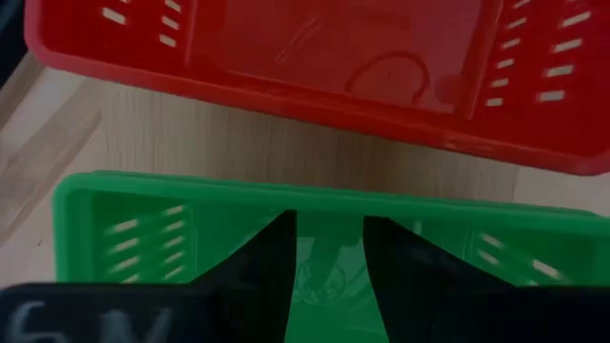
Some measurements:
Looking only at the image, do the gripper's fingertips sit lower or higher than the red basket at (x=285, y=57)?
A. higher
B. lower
B.
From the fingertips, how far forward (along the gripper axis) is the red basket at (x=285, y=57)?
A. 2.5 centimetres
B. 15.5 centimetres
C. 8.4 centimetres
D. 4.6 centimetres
C.
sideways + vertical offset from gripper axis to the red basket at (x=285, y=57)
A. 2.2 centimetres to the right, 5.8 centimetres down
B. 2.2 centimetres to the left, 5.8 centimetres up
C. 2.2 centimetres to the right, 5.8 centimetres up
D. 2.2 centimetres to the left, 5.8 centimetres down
B.
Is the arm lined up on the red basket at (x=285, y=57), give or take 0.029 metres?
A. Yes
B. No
B.
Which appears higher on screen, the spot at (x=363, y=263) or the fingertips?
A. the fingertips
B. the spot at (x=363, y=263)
A.
